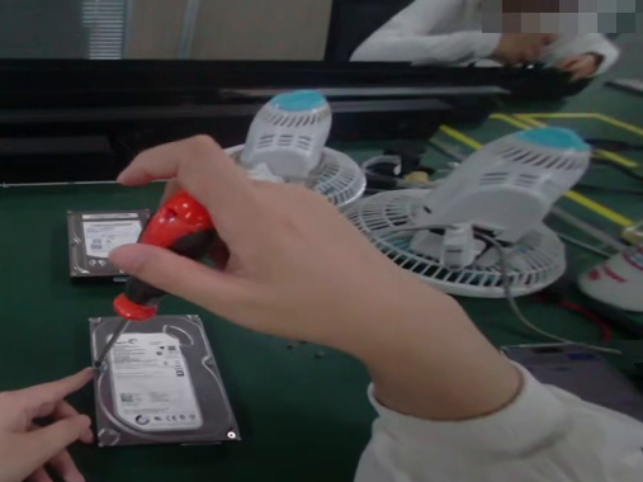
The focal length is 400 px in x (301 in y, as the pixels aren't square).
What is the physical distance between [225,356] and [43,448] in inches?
6.99

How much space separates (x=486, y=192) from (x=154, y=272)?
382mm

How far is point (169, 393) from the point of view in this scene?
0.888 feet

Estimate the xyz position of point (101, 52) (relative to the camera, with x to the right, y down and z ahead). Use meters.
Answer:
(-1.197, -1.512, 2.412)

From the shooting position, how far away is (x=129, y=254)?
0.153 meters

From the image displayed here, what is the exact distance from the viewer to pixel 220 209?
0.161 metres

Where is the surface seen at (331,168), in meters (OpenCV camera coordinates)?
(0.006, -0.118, 0.610)

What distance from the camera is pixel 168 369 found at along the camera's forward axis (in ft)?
0.948

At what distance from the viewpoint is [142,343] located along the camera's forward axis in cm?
30.3

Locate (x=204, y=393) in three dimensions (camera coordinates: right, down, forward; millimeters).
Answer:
(-69, 147, 285)

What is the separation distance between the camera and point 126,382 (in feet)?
0.863

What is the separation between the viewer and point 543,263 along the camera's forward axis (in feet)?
1.822

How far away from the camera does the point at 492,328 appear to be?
53.4 cm

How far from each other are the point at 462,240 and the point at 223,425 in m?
0.309

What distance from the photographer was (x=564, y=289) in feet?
1.962

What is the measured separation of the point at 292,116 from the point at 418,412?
0.425 m
